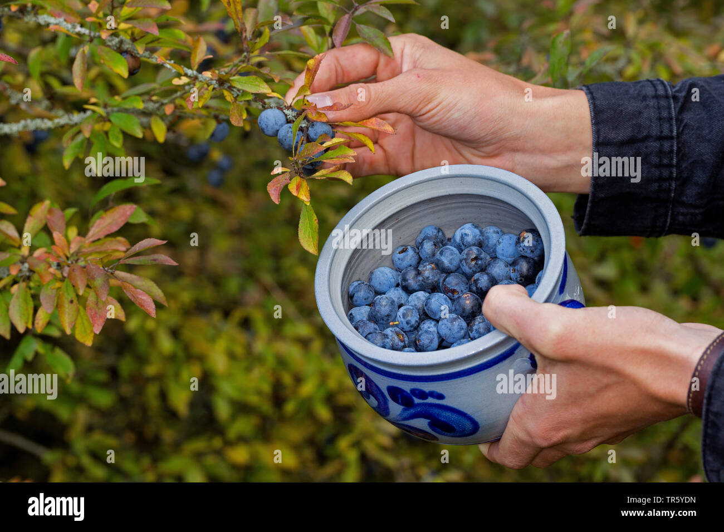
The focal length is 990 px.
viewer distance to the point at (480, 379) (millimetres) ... 432
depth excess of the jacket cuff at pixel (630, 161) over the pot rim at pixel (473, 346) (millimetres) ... 118
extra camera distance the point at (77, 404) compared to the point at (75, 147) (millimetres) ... 188
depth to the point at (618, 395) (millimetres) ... 462
